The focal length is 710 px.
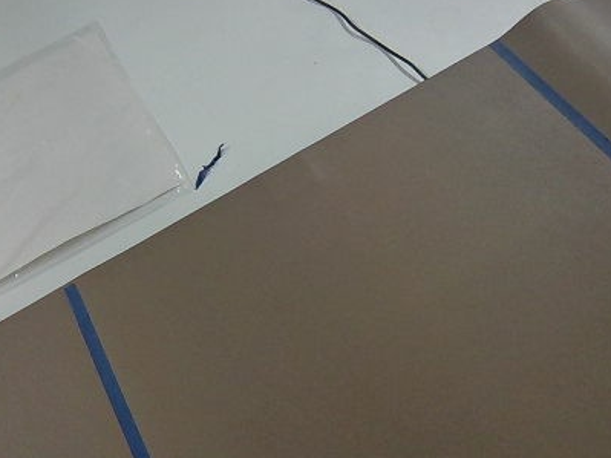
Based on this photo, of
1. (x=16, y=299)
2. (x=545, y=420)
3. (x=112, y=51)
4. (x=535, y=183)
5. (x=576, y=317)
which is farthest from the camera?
(x=112, y=51)

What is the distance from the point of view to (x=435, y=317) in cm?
49.1

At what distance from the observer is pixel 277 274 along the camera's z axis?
1.731 feet

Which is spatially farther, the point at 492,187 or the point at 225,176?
the point at 225,176

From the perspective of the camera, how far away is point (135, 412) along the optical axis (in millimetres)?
491

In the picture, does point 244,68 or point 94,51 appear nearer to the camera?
point 244,68

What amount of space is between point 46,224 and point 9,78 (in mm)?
222

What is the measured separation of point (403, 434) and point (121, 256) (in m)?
0.255

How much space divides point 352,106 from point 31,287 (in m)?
0.363

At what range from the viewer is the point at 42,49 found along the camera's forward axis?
846 millimetres

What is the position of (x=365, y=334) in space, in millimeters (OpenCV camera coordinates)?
(41, 73, 493)

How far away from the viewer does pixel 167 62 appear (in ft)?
2.632

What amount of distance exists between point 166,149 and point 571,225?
0.414 m

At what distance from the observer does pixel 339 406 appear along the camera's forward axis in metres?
0.471

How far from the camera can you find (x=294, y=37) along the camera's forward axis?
31.12 inches

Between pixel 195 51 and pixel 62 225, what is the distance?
24.9 centimetres

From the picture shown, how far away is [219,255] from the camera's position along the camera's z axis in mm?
544

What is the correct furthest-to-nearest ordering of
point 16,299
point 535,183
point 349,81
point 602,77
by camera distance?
point 349,81 > point 16,299 > point 602,77 > point 535,183

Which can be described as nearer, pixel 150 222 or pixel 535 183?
pixel 535 183

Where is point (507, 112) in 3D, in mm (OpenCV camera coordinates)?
(160, -92, 566)

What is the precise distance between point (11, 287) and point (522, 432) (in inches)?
19.21

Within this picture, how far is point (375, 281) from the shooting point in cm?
51.2

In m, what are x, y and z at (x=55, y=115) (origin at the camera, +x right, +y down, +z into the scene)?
(-0.276, -0.125, 0.788)
